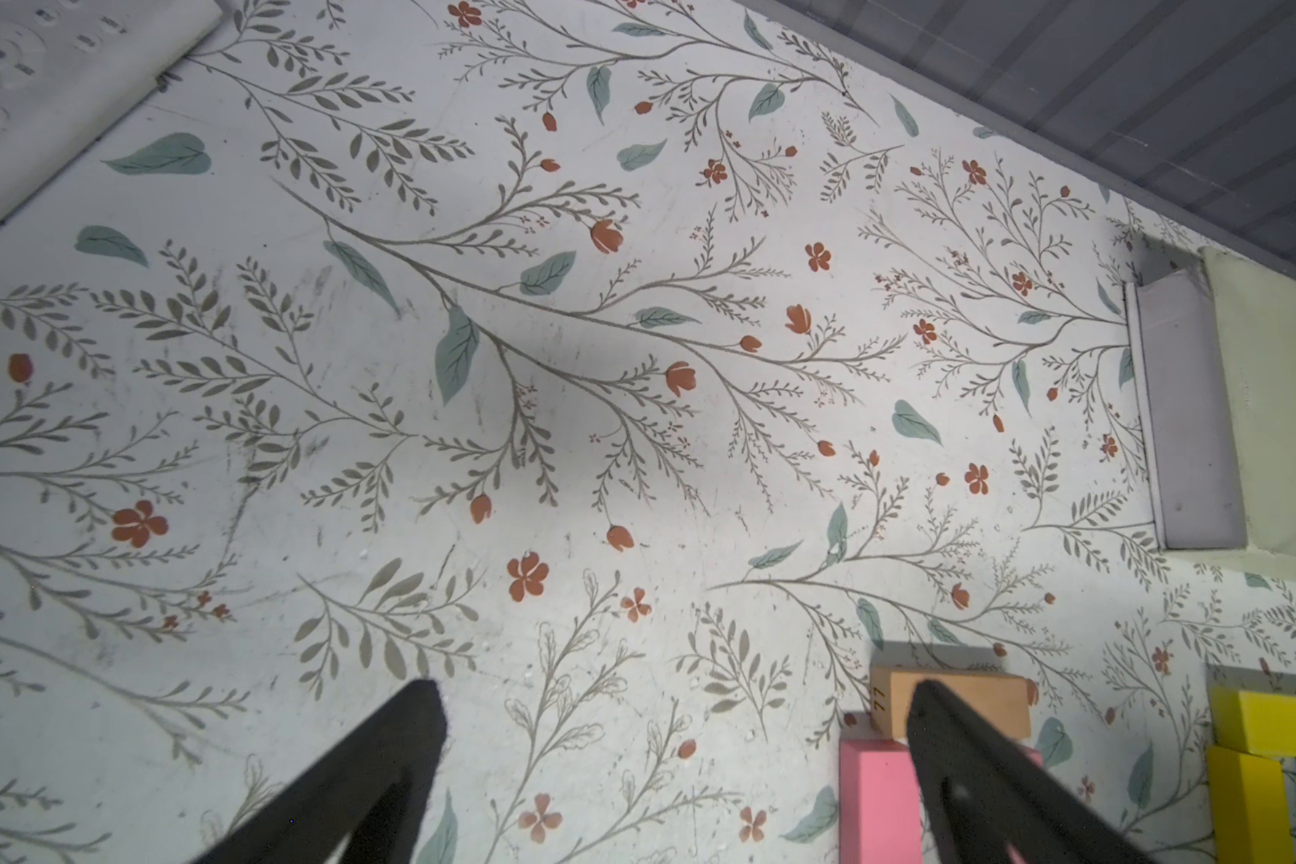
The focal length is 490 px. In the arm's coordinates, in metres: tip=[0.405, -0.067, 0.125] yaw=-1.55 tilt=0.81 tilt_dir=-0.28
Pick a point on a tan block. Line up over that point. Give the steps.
Tan block: pixel (996, 695)
Spot straight below the gripper: (594, 642)
Gap right in the image ≈ 0.182 m
Gap up in the image ≈ -0.025 m
Image right, in the arm's axes = (cos(yaw), sin(yaw)) = (cos(-1.55), sin(-1.55)) = (0.021, -1.000)
Image up, in the arm's axes = (-sin(yaw), cos(yaw)) = (1.000, 0.021)
Move = gap right × image right + gap up × image up = 0.182 × (0.021, -1.000) + (-0.025) × (1.000, 0.021) = (-0.021, -0.183) m
Target = tip + move = (0.405, -0.067) + (-0.021, -0.183) = (0.384, -0.250) m
Length of the move = √((-0.021)² + (-0.183)²) = 0.184 m
Lined up already (within 0.02 m)? 0.184 ≥ 0.02, so no
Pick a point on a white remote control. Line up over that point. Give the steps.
White remote control: pixel (92, 72)
Spot straight below the gripper: (594, 642)
Gap right in the image ≈ -0.192 m
Gap up in the image ≈ 0.189 m
Image right, in the arm's axes = (cos(yaw), sin(yaw)) = (cos(-1.55), sin(-1.55)) = (0.021, -1.000)
Image up, in the arm's axes = (-sin(yaw), cos(yaw)) = (1.000, 0.021)
Move = gap right × image right + gap up × image up = -0.192 × (0.021, -1.000) + 0.189 × (1.000, 0.021) = (0.185, 0.196) m
Target = tip + move = (0.405, -0.067) + (0.185, 0.196) = (0.590, 0.129) m
Length of the move = √(0.185² + 0.196²) = 0.270 m
Lined up already (within 0.02 m)? 0.270 ≥ 0.02, so no
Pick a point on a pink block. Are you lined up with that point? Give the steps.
Pink block: pixel (880, 795)
Spot straight below the gripper: (594, 642)
Gap right in the image ≈ 0.115 m
Gap up in the image ≈ -0.055 m
Image right, in the arm's axes = (cos(yaw), sin(yaw)) = (cos(-1.55), sin(-1.55)) = (0.021, -1.000)
Image up, in the arm's axes = (-sin(yaw), cos(yaw)) = (1.000, 0.021)
Move = gap right × image right + gap up × image up = 0.115 × (0.021, -1.000) + (-0.055) × (1.000, 0.021) = (-0.053, -0.116) m
Target = tip + move = (0.405, -0.067) + (-0.053, -0.116) = (0.352, -0.183) m
Length of the move = √((-0.053)² + (-0.116)²) = 0.128 m
Lined up (within 0.02 m)? 0.128 ≥ 0.02, so no
